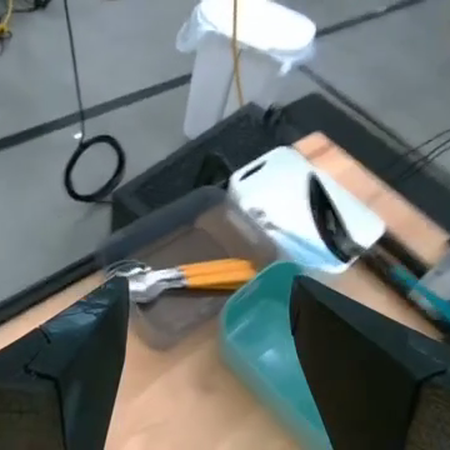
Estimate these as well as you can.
Looking at this frame, how far are the fingertips from the orange-handled utensil located at (185,275)?
Options: 29.5 centimeters | 85.9 centimeters | 42.1 centimeters | 60.1 centimeters
42.1 centimeters
